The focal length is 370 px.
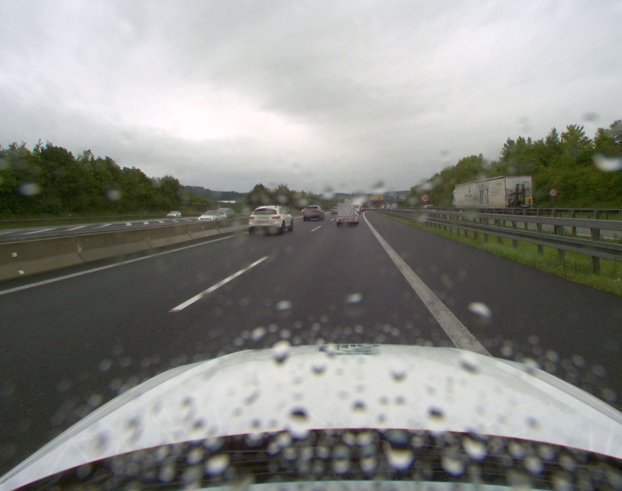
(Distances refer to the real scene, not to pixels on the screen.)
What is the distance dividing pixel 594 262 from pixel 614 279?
6.08 feet

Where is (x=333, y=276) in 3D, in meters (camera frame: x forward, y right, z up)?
(8.08, 0.53, -0.65)

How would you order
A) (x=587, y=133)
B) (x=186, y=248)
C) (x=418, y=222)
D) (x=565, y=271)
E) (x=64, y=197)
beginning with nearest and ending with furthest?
1. (x=565, y=271)
2. (x=186, y=248)
3. (x=418, y=222)
4. (x=587, y=133)
5. (x=64, y=197)

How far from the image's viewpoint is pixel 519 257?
9575 mm

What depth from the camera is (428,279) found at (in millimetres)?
7452

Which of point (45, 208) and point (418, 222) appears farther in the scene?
point (45, 208)

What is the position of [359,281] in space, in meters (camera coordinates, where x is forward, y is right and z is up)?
(7.51, 1.01, -0.70)

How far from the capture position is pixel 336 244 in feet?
49.8

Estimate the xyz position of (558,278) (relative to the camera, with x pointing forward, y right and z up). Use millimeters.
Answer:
(7158, 5037, -662)

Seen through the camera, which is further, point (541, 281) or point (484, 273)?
point (484, 273)

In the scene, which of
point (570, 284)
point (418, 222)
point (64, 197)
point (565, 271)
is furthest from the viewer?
point (64, 197)

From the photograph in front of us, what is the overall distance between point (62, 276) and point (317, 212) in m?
32.0

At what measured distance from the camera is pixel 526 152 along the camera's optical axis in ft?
162

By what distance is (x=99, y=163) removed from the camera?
71.2 meters

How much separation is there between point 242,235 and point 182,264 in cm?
1044

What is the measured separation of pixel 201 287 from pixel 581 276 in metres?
7.56

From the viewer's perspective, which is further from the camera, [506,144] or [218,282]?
[506,144]

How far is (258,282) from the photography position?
772cm

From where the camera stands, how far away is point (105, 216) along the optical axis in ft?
221

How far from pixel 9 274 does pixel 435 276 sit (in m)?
9.26

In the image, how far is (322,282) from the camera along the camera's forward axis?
24.6ft

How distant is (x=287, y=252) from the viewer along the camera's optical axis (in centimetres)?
1268

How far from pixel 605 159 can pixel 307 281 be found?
133 ft
